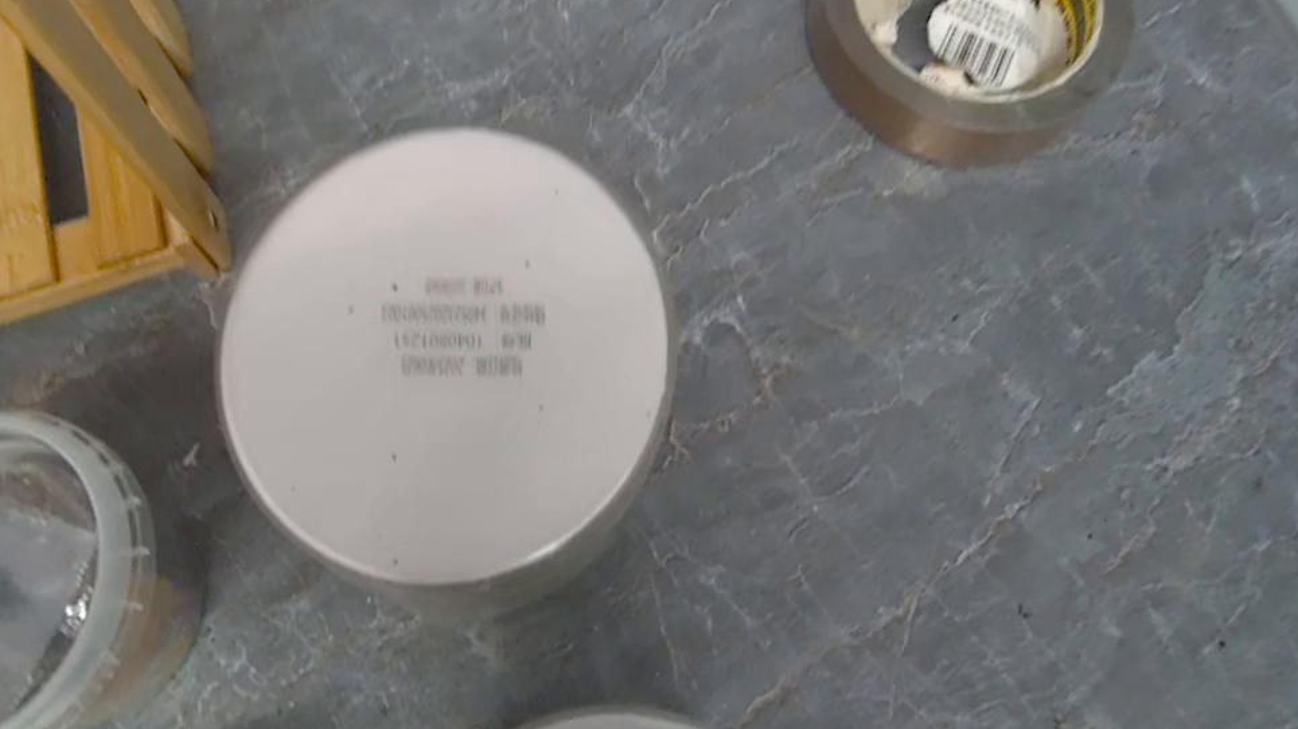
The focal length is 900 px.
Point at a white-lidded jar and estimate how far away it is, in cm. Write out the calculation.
Pixel: (451, 342)
Endpoints: (331, 566), (568, 158)
Size in pixels = sqrt((568 - 331)**2 + (566 - 158)**2) = 472 px
True size ~ 8.5 cm
Depth = focal length * true size / size in pixels = 900 * 8.5 / 472 = 16.2 cm
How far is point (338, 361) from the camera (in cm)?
16.8
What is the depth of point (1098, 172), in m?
0.29
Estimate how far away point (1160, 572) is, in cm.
24.9
